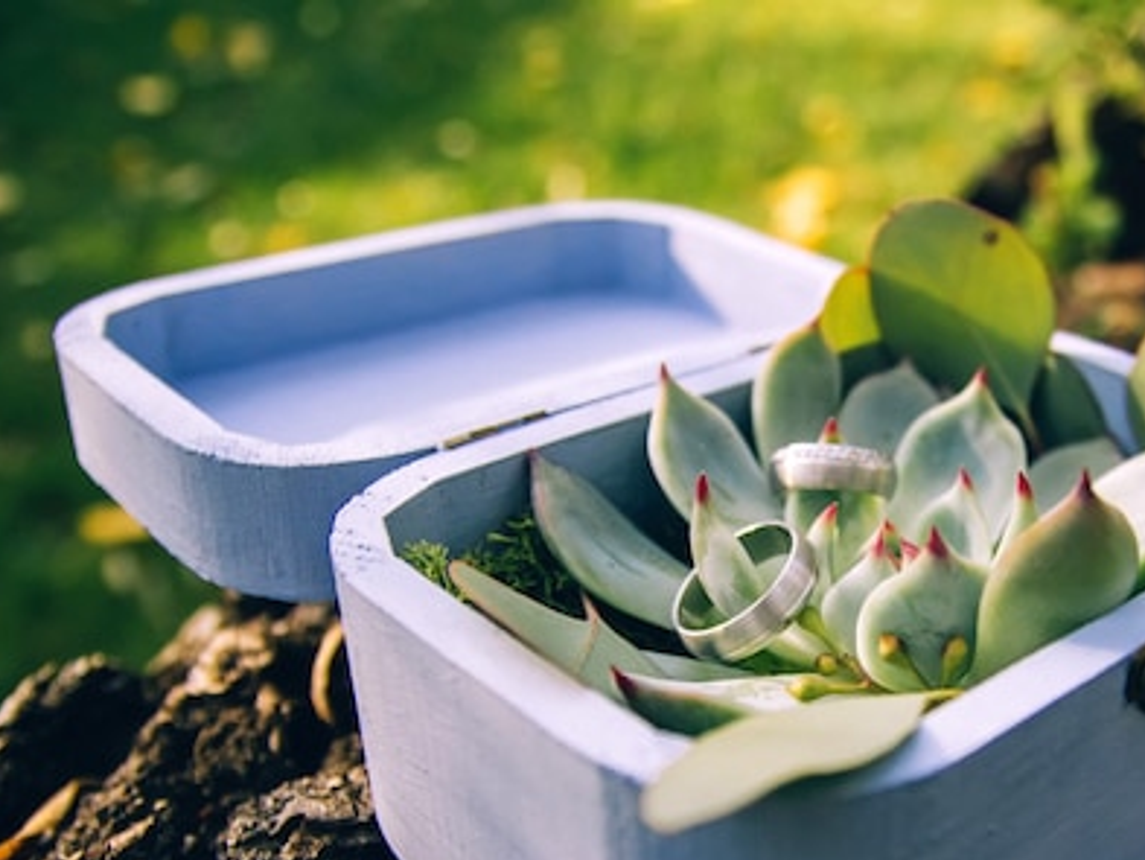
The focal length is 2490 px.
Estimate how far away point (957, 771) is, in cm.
30.1
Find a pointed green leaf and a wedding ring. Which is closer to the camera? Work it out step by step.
Pointed green leaf: at (776, 756), depth ≈ 28.8 cm
Wedding ring: at (758, 610), depth ≈ 33.7 cm
Comparison: 28.8 < 33.7
Answer: pointed green leaf
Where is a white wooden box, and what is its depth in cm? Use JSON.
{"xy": [563, 768], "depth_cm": 30.4}
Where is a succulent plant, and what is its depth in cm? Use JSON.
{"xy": [901, 505], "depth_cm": 38.0}
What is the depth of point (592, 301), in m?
0.478
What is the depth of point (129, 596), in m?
0.587
